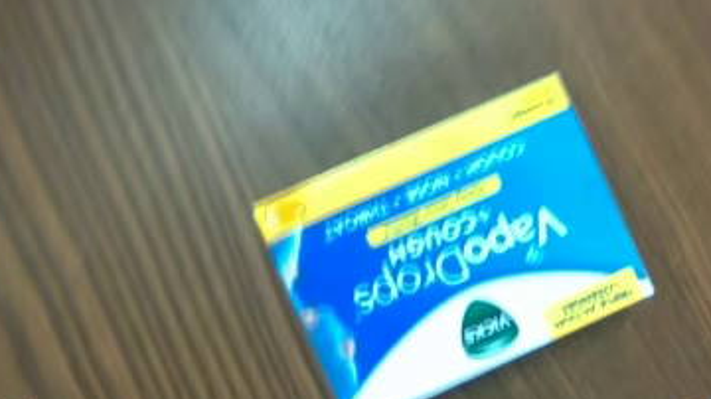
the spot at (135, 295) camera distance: 0.236 m.
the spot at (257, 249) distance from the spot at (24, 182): 0.090 m.
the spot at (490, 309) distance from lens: 0.211 m.
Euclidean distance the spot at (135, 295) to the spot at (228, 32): 0.103 m.
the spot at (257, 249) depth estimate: 0.237 m.
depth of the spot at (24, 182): 0.237 m.
